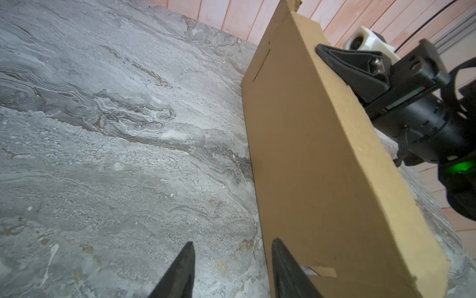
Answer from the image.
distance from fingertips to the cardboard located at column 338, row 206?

9.0 centimetres.

